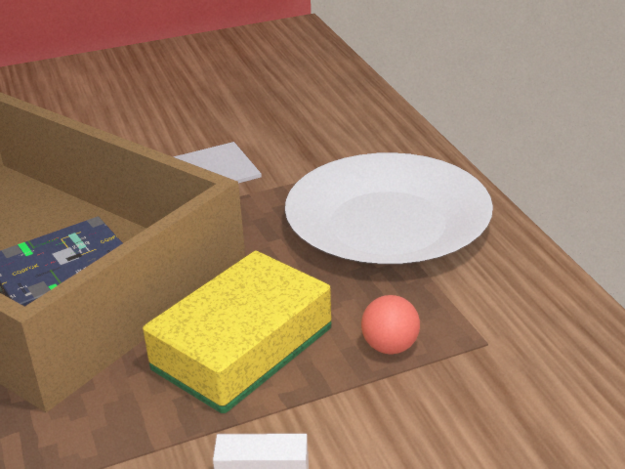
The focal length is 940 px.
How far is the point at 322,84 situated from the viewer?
3.324 ft

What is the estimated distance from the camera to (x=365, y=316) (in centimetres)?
63.5

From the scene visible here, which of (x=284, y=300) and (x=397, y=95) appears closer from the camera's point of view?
(x=284, y=300)

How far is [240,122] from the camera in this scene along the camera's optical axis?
3.105 feet

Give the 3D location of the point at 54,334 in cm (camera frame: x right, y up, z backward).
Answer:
(-16.3, -6.3, -59.6)

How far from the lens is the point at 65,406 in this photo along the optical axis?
61.7 cm

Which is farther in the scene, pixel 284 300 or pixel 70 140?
pixel 70 140

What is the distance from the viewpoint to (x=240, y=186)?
0.844 meters

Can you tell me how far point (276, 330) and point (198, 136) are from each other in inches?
14.09

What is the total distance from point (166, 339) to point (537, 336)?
25.6cm

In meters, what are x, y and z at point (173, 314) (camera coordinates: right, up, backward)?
(-0.093, -0.053, -0.631)

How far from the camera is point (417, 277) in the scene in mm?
719

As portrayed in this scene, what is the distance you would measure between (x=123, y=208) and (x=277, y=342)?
235 millimetres

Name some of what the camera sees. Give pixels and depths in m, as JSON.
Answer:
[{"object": "block", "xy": [261, 451], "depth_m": 0.541}, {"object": "sponge", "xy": [238, 329], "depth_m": 0.615}, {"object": "ball", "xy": [391, 324], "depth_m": 0.622}, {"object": "plate", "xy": [389, 208], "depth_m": 0.793}]

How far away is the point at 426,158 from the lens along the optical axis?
2.704 ft

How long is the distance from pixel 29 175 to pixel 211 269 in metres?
0.251

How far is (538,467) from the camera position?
1.839 ft

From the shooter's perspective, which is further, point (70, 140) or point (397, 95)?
point (397, 95)
